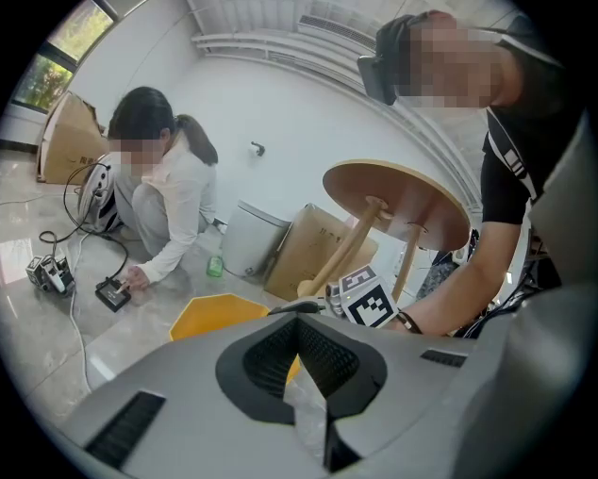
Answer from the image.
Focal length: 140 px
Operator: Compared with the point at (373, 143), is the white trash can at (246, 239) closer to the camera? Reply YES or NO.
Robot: YES
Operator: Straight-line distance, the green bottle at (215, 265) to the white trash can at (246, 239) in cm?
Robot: Roughly 27.3 cm
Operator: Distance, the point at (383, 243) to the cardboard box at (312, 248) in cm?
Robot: Roughly 132.4 cm
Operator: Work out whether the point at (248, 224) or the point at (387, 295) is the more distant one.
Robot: The point at (248, 224)
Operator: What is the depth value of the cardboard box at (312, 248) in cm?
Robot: Roughly 86.2 cm
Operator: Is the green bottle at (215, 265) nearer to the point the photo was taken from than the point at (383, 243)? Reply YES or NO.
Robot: YES
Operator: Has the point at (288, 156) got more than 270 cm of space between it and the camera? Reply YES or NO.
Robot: NO
